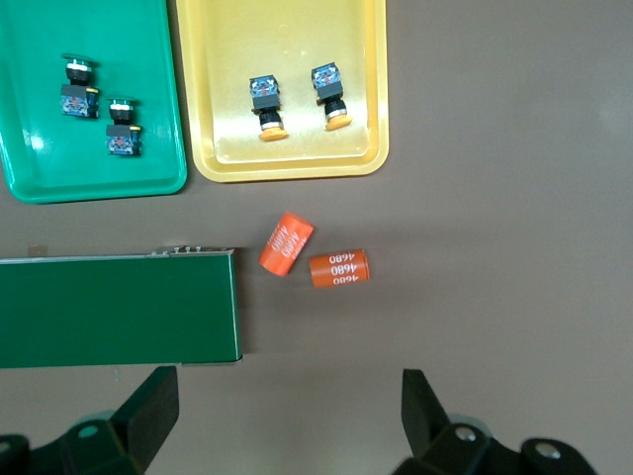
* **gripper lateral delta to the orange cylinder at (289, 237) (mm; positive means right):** -27
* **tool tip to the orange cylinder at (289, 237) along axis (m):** 0.373
